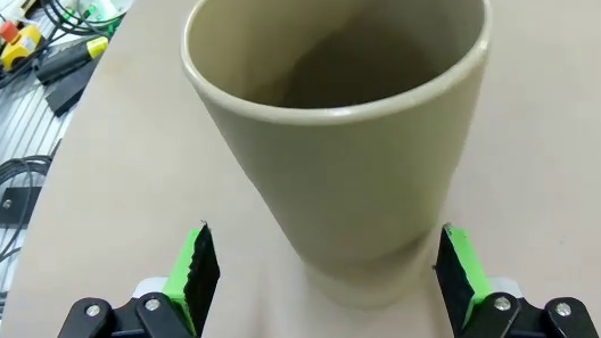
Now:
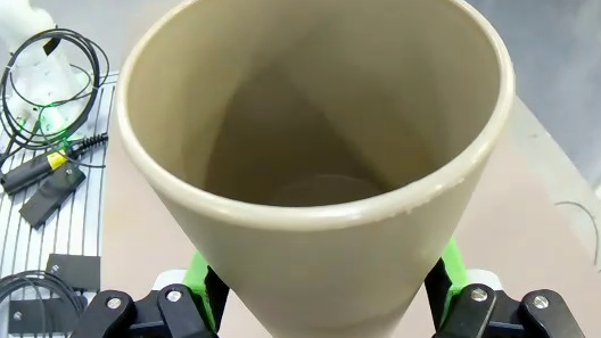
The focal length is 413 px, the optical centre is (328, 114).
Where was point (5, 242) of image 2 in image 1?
[25, 131]
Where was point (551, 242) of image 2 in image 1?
out of view
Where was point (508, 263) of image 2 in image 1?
out of view
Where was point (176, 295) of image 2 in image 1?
on the gripper
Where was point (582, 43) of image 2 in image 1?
out of view
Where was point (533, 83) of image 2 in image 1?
out of view
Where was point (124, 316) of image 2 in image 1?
on the gripper
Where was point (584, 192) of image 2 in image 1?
out of view
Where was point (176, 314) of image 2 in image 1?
on the gripper
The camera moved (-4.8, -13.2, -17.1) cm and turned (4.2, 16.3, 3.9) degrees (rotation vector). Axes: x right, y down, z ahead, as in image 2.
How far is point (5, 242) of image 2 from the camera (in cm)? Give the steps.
Same point in image 1: (25, 131)
Lens distortion: too large to triangulate
Depth by eye ≈ 55.9 cm
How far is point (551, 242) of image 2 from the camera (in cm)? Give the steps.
Same point in image 1: out of view, so can't triangulate
Depth by eye ≈ 46.6 cm
